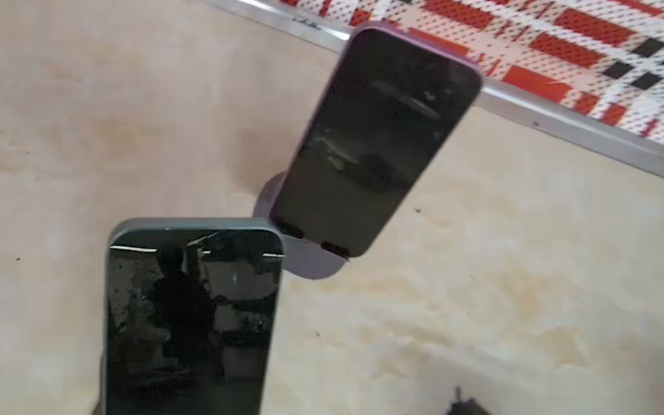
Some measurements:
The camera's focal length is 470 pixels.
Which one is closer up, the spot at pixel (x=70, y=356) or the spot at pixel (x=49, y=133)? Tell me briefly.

Pretty sure it's the spot at pixel (x=70, y=356).

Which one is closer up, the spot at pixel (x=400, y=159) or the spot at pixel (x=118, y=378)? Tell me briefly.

Pretty sure it's the spot at pixel (x=118, y=378).

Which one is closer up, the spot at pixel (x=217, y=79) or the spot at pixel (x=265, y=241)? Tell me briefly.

Pretty sure it's the spot at pixel (x=265, y=241).

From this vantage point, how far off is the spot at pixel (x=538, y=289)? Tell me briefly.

It's 452 mm away.

